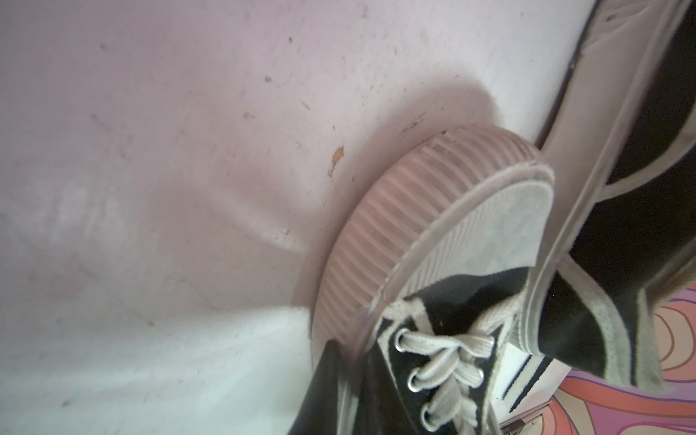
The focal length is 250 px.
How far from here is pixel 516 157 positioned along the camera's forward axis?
86 millimetres

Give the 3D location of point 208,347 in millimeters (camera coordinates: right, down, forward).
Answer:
(-52, 45, 92)

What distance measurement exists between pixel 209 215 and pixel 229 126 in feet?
0.08

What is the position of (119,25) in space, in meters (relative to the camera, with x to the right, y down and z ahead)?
(-0.048, -0.037, 0.050)

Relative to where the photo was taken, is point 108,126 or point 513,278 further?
point 513,278

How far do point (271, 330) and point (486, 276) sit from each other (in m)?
0.09

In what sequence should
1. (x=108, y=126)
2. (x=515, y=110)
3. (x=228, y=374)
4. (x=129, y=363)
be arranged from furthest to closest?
(x=515, y=110), (x=228, y=374), (x=129, y=363), (x=108, y=126)

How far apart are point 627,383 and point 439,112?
150 millimetres

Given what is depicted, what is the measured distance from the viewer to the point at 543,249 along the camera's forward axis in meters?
0.13

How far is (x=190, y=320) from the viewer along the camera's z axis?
8.4cm

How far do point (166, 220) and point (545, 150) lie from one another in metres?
0.18

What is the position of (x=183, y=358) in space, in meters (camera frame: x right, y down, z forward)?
(-0.059, 0.048, 0.089)

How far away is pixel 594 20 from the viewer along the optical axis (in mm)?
124

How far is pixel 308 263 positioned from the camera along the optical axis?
99 mm

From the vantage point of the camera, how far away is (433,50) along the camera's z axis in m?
0.09

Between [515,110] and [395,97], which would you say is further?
[515,110]

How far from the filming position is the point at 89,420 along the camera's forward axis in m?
0.08

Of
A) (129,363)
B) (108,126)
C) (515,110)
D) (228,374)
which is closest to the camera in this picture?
(108,126)

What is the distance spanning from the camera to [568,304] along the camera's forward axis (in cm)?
12.2

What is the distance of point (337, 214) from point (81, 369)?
0.09 meters

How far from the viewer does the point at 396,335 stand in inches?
3.43

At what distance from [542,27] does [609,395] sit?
809 mm
